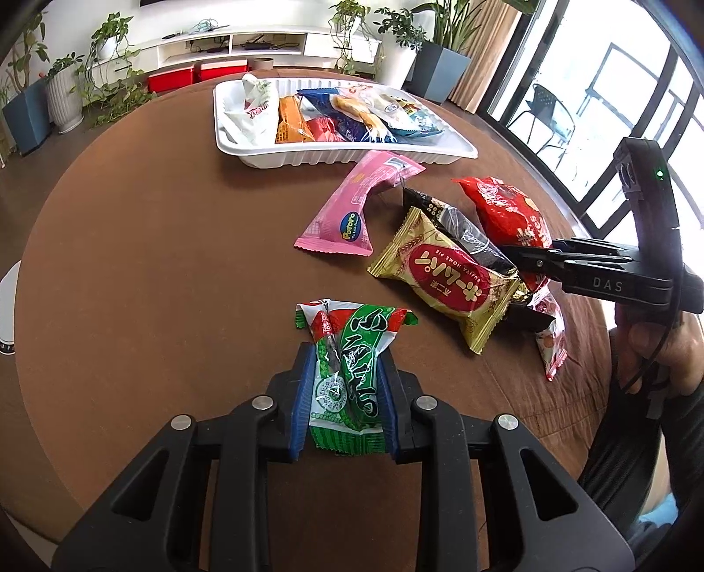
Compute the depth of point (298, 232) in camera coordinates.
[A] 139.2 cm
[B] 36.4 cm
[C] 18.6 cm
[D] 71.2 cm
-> C
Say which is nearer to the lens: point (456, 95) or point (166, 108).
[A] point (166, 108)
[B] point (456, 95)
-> A
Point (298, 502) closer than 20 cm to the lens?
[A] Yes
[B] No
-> A
